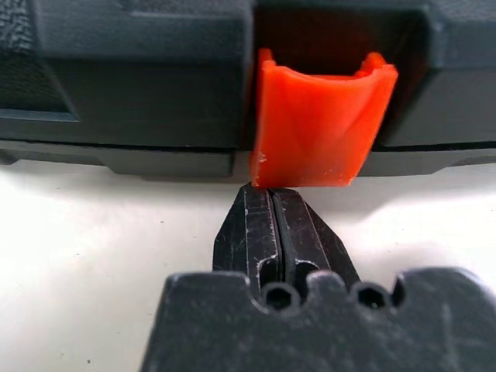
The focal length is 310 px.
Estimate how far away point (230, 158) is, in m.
0.083
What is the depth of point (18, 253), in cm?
10.0
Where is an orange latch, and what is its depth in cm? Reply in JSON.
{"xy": [319, 120], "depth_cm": 6.1}
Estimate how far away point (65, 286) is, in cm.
9.7
